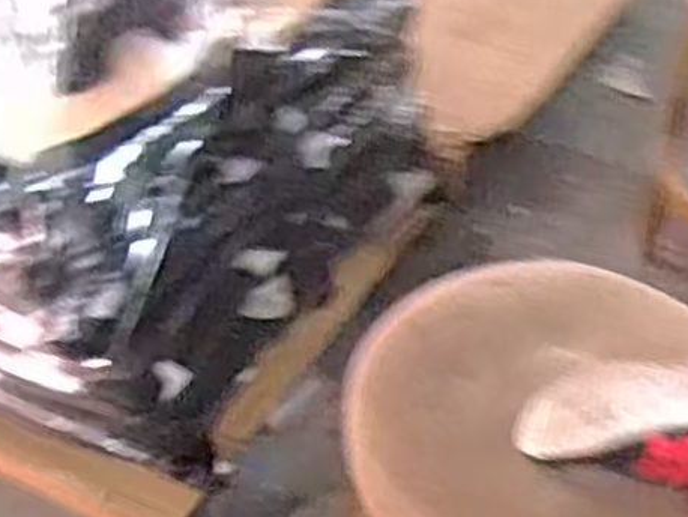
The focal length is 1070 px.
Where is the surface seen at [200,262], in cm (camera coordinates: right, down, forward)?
(-20.5, 0.6, 152.4)

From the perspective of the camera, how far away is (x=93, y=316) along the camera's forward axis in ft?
4.63

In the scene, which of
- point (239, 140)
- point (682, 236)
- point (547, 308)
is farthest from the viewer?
point (682, 236)

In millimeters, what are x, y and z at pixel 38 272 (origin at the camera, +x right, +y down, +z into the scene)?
(-395, 18, 1368)

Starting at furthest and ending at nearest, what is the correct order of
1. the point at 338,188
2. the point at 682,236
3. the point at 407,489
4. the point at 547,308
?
the point at 682,236
the point at 338,188
the point at 547,308
the point at 407,489

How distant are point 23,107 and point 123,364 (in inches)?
14.39

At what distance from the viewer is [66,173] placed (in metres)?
1.37

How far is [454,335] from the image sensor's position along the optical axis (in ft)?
3.91

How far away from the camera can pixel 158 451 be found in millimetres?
1586

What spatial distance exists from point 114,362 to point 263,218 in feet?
1.08

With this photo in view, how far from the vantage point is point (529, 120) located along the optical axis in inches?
99.49

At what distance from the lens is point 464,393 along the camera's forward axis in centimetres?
117.3

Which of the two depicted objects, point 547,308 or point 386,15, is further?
point 386,15

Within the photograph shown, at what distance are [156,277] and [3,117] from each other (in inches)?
11.39

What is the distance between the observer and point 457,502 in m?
1.09

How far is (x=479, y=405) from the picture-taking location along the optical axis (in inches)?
46.21

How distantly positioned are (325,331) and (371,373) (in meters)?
0.73

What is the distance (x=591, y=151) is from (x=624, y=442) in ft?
5.34

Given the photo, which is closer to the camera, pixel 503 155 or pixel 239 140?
pixel 239 140

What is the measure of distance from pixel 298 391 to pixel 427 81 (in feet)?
4.14

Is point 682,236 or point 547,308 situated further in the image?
point 682,236

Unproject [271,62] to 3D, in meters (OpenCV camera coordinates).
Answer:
(-0.105, -0.278, 1.554)

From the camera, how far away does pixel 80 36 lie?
4.795ft
